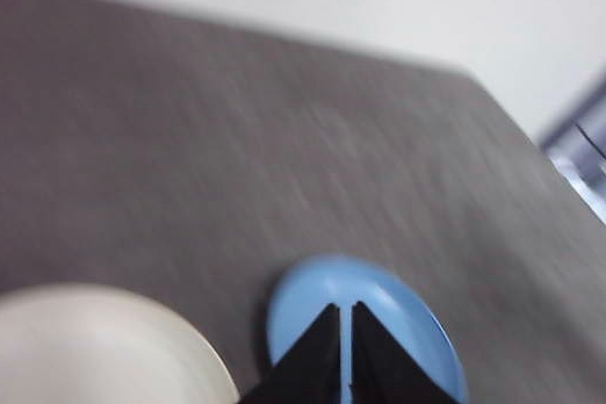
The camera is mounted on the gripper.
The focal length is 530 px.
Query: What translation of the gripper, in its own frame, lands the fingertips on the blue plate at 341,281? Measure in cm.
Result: Left 0.6cm, down 19.2cm and forward 34.8cm.
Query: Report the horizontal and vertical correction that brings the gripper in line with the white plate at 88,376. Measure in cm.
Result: Left 17.4cm and down 17.0cm.
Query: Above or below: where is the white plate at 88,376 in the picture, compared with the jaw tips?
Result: Below.
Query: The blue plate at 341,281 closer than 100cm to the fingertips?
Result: Yes.
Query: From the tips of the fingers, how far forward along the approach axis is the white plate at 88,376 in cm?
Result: Approx. 18.5cm.
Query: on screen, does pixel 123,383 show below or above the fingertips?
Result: Below.
